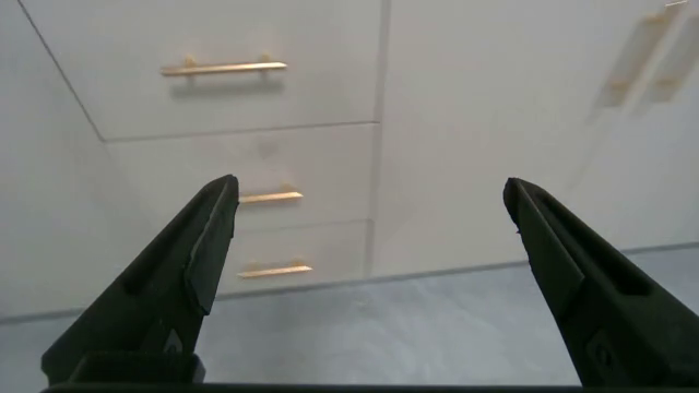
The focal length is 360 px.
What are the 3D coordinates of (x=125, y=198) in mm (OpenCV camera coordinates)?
(-364, 4, 587)

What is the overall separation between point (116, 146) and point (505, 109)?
0.605 m

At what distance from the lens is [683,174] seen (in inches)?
31.86

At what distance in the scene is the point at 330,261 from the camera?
81.7cm

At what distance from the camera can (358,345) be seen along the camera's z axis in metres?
0.874

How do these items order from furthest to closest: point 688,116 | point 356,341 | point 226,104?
1. point 356,341
2. point 688,116
3. point 226,104

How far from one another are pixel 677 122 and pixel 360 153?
0.615 meters

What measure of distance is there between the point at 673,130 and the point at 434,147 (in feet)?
1.607

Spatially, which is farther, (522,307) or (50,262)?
(522,307)

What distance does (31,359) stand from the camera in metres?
0.852

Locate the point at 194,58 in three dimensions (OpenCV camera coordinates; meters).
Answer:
(-0.191, -0.173, 0.450)

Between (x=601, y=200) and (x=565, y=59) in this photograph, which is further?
(x=601, y=200)

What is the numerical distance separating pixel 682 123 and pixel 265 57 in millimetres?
783

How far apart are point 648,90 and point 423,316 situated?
26.24 inches

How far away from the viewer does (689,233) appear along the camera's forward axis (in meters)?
1.031

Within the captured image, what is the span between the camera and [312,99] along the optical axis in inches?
20.43

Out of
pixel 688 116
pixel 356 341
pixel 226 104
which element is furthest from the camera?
pixel 356 341

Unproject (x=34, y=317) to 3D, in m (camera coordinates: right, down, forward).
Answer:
(-0.714, 0.278, 0.816)

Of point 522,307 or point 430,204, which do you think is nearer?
point 430,204

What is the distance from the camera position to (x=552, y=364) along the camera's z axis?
2.779 ft

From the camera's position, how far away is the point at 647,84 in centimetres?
59.8

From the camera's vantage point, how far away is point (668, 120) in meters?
0.672

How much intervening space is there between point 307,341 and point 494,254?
1.721 feet
